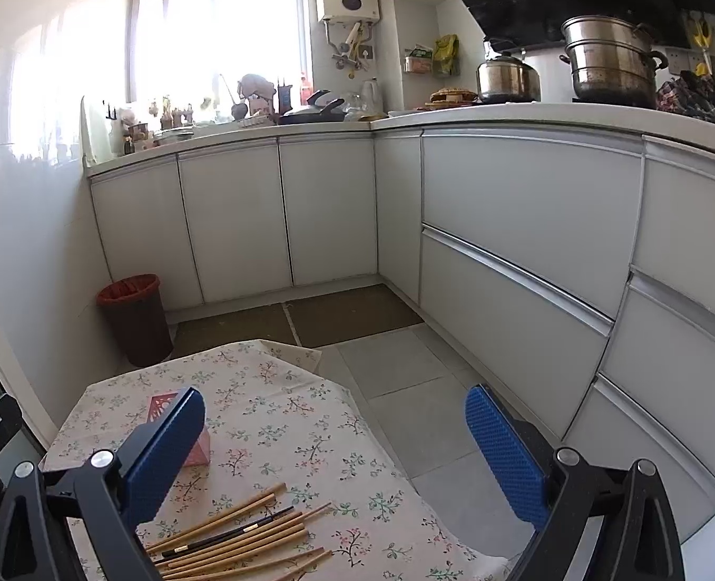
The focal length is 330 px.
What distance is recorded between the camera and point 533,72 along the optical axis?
2.475 ft

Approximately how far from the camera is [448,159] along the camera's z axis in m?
0.85

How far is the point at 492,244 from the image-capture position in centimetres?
76.1

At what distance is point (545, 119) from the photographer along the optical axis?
481 millimetres

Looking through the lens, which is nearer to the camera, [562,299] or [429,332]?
[562,299]

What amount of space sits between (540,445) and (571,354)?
632 mm

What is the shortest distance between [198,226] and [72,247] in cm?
52.0

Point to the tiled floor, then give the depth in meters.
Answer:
(394, 373), 1.007 meters

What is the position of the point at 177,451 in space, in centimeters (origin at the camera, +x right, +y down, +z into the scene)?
(-5.5, 5.0, 8.0)

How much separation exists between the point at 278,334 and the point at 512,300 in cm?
86.0

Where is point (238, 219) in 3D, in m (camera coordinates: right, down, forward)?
(-0.470, -0.285, 1.218)

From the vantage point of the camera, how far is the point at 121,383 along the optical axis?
0.56 meters

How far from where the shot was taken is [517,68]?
29.82 inches

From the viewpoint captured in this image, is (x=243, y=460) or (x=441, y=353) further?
(x=441, y=353)

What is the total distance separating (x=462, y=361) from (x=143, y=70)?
7.246 ft

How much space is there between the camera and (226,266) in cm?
127.4

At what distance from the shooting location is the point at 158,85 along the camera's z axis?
4.352ft

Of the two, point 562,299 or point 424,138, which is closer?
point 562,299
